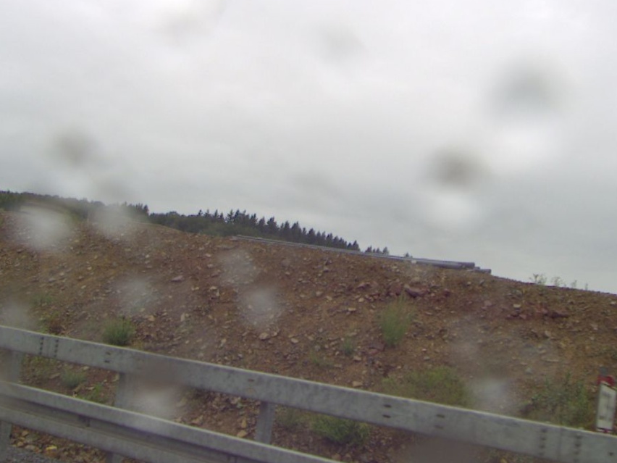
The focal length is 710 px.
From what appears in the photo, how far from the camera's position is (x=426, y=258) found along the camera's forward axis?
48.5ft

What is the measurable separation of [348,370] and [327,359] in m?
0.58

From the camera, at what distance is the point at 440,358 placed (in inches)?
449

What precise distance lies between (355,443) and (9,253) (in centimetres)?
1239

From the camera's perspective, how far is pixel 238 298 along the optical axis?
1407 centimetres

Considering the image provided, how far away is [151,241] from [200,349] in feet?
18.9

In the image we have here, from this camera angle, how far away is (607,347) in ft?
35.9

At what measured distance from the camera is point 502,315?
39.8ft

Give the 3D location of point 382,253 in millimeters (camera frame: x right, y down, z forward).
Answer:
(1580, 475, 15400)

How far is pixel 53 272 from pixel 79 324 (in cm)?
300

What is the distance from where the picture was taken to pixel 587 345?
1110 centimetres

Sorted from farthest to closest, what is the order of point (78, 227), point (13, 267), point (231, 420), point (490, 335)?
point (78, 227) > point (13, 267) > point (490, 335) > point (231, 420)

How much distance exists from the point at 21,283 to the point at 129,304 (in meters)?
3.63

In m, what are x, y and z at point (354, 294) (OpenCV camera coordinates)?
(0.86, 1.17, 13.55)

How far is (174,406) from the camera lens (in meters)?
10.8

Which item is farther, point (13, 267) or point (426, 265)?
point (13, 267)

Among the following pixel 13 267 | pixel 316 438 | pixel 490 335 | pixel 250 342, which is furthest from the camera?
pixel 13 267

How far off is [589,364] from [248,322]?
19.3ft

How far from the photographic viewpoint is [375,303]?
43.1 ft

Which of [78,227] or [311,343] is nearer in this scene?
[311,343]

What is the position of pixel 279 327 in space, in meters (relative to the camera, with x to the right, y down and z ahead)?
(-0.53, 1.67, 12.78)

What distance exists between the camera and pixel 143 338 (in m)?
12.8
